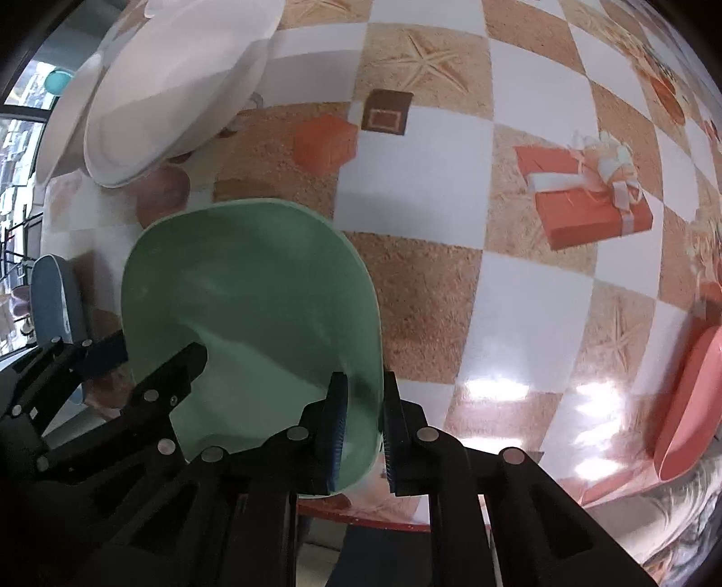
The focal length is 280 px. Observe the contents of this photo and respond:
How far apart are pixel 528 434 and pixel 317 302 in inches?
5.61

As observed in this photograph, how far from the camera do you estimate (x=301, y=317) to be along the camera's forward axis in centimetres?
13.3

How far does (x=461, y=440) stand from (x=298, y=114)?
0.629ft

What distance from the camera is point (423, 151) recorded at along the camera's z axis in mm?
109

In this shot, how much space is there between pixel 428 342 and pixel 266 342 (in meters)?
0.08

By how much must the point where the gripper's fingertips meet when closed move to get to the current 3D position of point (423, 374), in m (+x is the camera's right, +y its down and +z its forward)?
(0.028, -0.004, 0.003)

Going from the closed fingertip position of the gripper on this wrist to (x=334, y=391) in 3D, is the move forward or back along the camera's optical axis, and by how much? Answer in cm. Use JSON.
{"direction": "back", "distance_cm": 2.7}

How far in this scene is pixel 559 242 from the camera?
11.0cm

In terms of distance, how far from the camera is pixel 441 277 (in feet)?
0.40

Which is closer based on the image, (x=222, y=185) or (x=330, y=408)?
(x=330, y=408)

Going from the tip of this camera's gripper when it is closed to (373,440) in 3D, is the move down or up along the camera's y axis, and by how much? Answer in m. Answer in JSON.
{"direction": "down", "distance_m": 0.027}

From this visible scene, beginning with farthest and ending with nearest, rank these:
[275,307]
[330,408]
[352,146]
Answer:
[275,307] > [352,146] > [330,408]

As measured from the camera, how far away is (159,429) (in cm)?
7.4

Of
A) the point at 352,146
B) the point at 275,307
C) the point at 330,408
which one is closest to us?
the point at 330,408

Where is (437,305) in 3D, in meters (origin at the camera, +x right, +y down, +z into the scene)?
(0.034, -0.001, 0.125)

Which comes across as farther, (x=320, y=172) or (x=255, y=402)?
(x=255, y=402)

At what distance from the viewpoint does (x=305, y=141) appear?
0.11 meters

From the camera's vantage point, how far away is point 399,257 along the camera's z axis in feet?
0.40

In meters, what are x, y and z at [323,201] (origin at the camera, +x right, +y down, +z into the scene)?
(-0.018, -0.048, 0.118)

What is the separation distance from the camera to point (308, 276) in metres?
0.12

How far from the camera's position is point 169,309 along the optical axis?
129 millimetres

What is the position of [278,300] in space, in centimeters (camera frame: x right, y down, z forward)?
(-4.2, -0.4, 13.2)

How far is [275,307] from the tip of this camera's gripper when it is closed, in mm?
58

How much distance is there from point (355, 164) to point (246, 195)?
0.06 metres

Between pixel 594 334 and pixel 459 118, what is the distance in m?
0.14

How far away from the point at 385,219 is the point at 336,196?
0.02 meters
